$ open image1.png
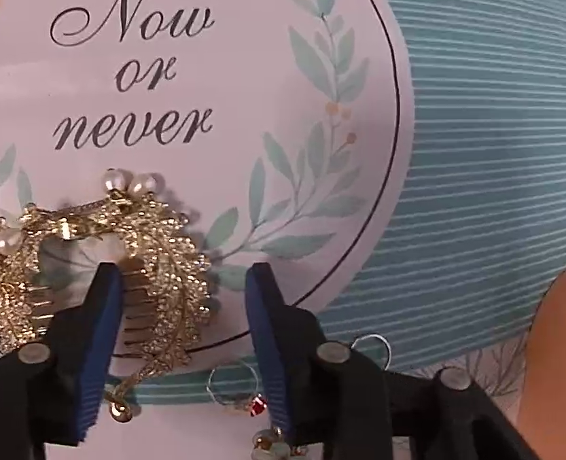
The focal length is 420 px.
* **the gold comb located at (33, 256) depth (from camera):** 11.2 cm
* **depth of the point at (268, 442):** 13.2 cm
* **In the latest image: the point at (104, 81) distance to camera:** 12.0 cm
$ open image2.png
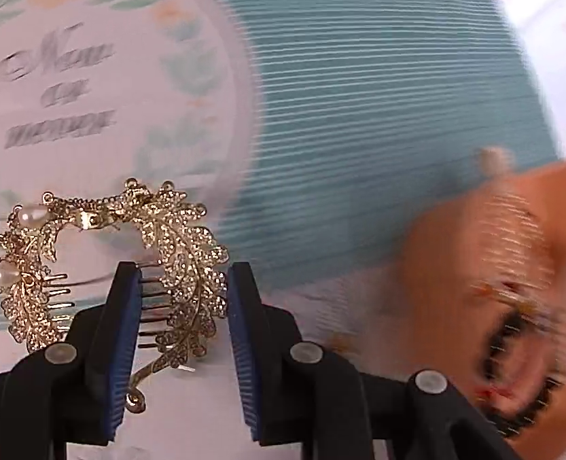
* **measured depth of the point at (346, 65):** 21.9 cm
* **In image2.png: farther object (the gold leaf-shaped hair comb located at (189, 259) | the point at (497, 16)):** the point at (497, 16)
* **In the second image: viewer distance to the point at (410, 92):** 22.9 cm
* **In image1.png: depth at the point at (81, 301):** 11.9 cm
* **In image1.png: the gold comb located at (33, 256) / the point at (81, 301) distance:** 2.1 cm
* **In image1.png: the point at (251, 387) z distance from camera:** 13.1 cm
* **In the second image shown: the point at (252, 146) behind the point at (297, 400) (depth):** 11.9 cm
